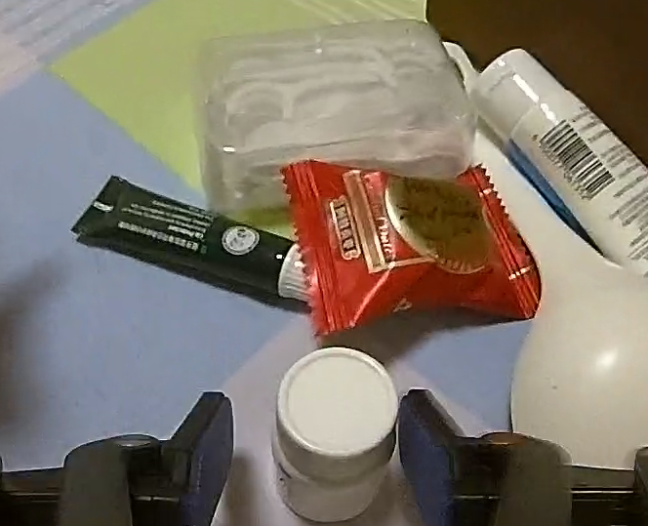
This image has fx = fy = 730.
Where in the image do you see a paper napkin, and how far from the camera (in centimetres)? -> This image doesn't seem to have a paper napkin in it.
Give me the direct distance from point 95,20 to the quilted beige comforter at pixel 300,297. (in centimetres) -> I can't find the quilted beige comforter in this picture.
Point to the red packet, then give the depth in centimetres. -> 404,240, 18 cm
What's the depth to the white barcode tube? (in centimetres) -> 21 cm
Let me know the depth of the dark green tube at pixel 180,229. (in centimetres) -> 21 cm
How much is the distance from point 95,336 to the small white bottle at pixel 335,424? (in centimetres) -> 10 cm
